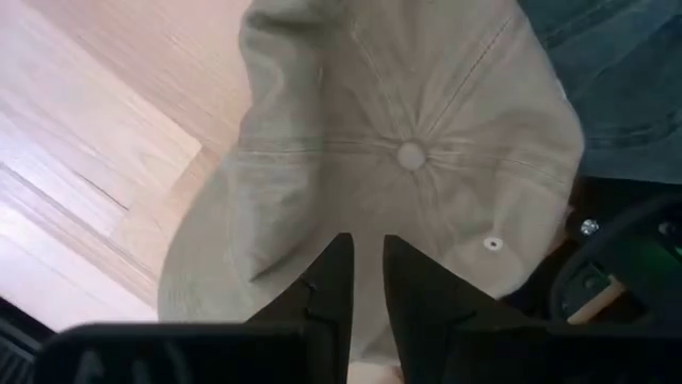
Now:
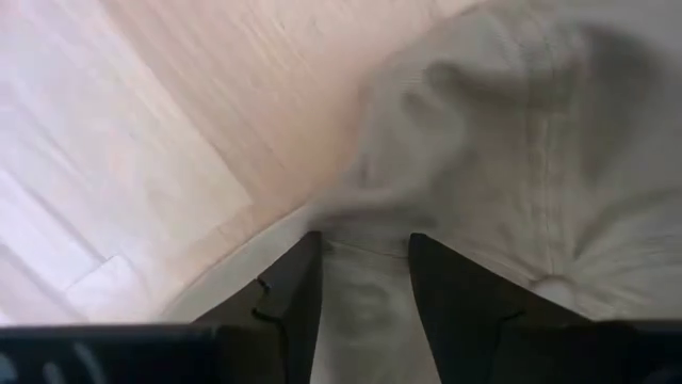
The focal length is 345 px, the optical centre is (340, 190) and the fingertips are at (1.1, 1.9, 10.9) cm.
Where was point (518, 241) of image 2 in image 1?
[376, 124]
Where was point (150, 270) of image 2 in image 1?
[155, 210]
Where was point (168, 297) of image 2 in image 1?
[171, 226]
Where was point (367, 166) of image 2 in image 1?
[255, 94]
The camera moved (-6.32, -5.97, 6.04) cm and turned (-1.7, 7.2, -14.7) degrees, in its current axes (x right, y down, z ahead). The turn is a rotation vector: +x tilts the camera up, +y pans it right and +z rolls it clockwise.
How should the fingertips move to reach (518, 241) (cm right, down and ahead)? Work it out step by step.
Same point in image 1: (376, 124)
Lens distortion: small
Corrected for the turn = (376, 124) rotated by (1.7, -7.2, 14.7) degrees = (350, 120)
Disparity in x = 350 - 518 = -168 px
Pixels from centre = 350 - 340 = 10 px
Depth = (focal length * move right - pixels from centre * move ahead) / disparity = (345 * (-6.32) - 10 * 6.04) / (-168) = (-2180.4 - 60.4) / (-168) = -2240.8 / (-168) = 13.3 cm
Right of the camera = (x - centre x) * depth / focal length = (518 - 340) * 13.3 / 345 = 6.9 cm
Down from the camera = (y - centre y) * depth / focal length = (241 - 190) * 13.3 / 345 = 2.0 cm
Offset = (right, down, depth) - fingertips = (6.9, 2.0, 13.3) - (1.1, 1.9, 10.9) = (5.8, 0.1, 2.4) cm
Would the fingertips close on that exact spot? no
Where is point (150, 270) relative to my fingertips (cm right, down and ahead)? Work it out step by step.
Same point in image 1: (155, 210)
Lens distortion: small
Corrected for the turn = (155, 210) rotated by (1.7, -7.2, 14.7) degrees = (98, 144)
Disparity in y = 144 - 270 = -126 px
Pixels from centre = 144 - 190 = -46 px
Depth = (focal length * move down - pixels from centre * move ahead) / disparity = (345 * (-5.97) - (-46) * 6.04) / (-126) = (-2059.65 - (-277.84)) / (-126) = -1781.81 / (-126) = 14.1 cm
Right of the camera = (x - centre x) * depth / focal length = (150 - 340) * 14.1 / 345 = -7.8 cm
Down from the camera = (y - centre y) * depth / focal length = (270 - 190) * 14.1 / 345 = 3.3 cm
Offset = (right, down, depth) - fingertips = (-7.8, 3.3, 14.1) - (1.1, 1.9, 10.9) = (-8.9, 1.4, 3.2) cm
Would the fingertips close on that exact spot? no
